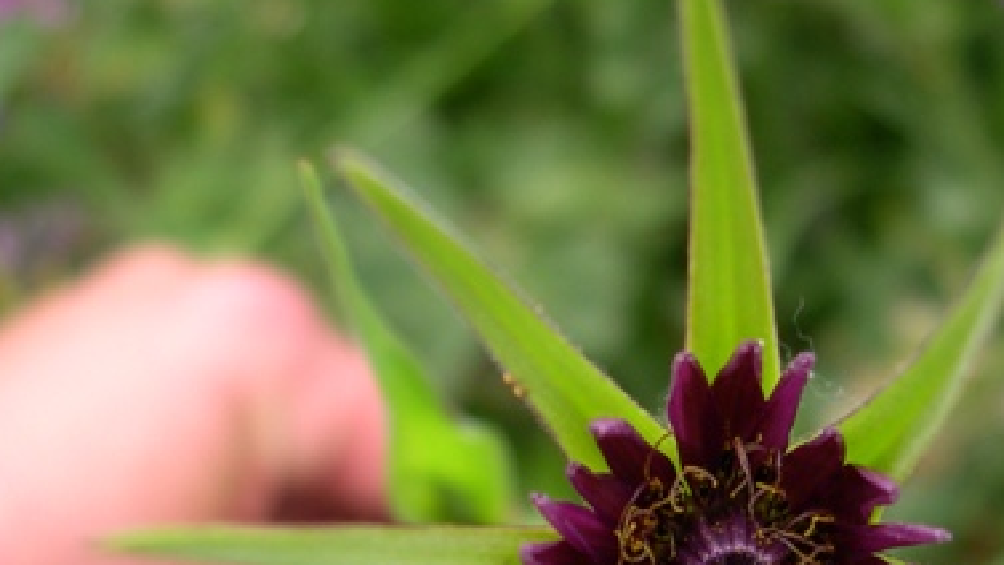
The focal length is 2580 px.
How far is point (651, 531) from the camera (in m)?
0.23
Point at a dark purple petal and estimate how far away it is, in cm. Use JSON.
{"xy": [693, 414], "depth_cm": 23.0}
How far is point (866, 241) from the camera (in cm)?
49.4
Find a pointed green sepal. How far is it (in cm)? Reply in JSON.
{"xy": [720, 182], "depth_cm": 22.3}
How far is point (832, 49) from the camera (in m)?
0.49
